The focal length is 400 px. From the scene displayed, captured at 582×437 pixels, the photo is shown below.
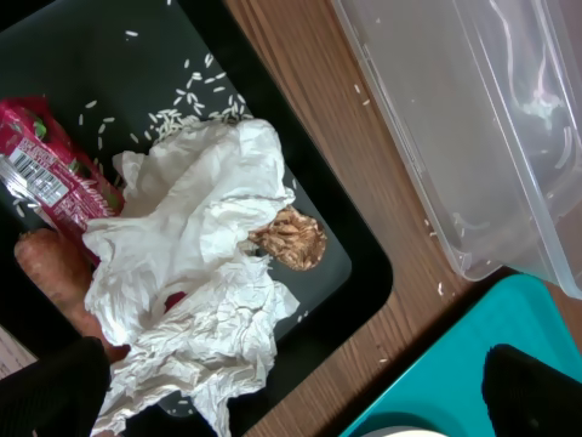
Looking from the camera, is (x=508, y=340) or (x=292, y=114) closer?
(x=292, y=114)

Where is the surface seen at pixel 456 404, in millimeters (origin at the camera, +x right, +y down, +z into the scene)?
(149, 168, 350)

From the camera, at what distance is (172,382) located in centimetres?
21.1

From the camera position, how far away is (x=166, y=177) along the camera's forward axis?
210mm

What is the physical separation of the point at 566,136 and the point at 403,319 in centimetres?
22.9

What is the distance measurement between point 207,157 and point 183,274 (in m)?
0.07

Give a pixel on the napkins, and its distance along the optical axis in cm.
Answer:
(199, 254), 22.6 cm

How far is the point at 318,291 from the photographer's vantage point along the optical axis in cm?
28.8

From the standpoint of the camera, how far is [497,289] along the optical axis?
348 millimetres

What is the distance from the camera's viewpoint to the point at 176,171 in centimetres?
21.2

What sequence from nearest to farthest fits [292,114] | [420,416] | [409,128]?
[292,114]
[409,128]
[420,416]

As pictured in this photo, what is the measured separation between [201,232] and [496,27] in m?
0.29

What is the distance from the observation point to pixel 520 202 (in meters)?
0.21

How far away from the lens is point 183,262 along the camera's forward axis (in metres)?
0.23

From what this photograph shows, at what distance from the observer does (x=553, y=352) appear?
1.264 feet

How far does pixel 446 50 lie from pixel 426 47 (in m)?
0.02

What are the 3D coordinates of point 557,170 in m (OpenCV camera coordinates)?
(0.245, -0.044, 0.355)

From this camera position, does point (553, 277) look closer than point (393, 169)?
Yes
